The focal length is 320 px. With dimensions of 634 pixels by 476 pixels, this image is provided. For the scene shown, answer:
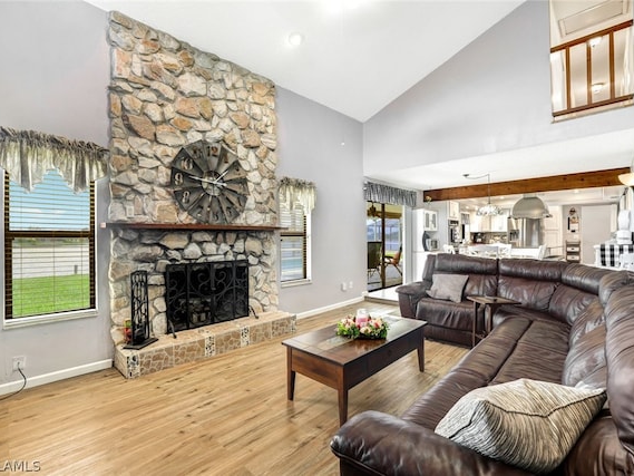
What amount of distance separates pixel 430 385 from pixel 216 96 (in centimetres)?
401

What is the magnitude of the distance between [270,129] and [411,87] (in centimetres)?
272

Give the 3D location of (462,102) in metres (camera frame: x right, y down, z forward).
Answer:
(2.31, -2.15, 5.05)

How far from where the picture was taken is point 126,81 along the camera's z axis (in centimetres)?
331

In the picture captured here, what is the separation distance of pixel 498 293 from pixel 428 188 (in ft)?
15.1

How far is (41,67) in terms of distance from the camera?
9.40ft

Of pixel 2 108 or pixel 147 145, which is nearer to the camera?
pixel 2 108

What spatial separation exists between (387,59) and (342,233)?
284 cm

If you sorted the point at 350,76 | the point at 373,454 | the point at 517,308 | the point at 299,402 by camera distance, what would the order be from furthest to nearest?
the point at 350,76, the point at 517,308, the point at 299,402, the point at 373,454

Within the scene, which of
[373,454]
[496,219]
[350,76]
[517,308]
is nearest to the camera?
[373,454]

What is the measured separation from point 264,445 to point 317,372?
0.54m

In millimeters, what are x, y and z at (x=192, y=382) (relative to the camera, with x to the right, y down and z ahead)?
(-1115, 1294, 2854)

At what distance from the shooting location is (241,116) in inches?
169

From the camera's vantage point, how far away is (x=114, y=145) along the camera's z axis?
10.6 ft

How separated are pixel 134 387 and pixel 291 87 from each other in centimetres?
433

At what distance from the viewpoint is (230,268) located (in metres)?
4.08

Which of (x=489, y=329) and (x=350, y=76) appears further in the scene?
(x=350, y=76)

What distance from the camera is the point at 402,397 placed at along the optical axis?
2575 millimetres

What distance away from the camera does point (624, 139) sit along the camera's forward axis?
13.7 ft

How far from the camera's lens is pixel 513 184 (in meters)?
6.81

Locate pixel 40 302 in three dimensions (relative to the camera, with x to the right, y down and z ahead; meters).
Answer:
(-2.48, 0.58, 2.87)

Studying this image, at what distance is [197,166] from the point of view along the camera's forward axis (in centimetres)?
384

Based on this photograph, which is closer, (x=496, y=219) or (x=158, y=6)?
(x=158, y=6)
